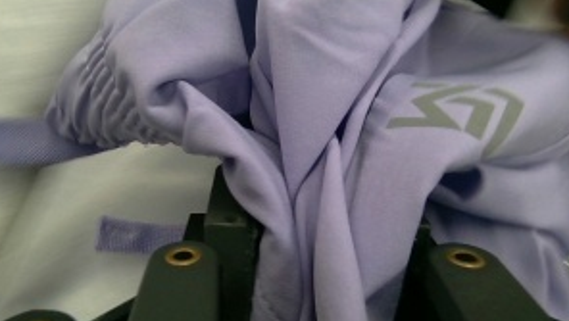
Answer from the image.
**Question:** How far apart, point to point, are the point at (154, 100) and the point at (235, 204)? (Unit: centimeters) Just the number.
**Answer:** 2.8

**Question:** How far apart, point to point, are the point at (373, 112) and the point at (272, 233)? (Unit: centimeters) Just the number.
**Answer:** 3.2

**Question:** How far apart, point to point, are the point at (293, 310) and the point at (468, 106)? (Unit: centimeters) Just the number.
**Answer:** 5.4

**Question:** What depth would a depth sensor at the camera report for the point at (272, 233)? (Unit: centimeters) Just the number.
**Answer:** 7.7

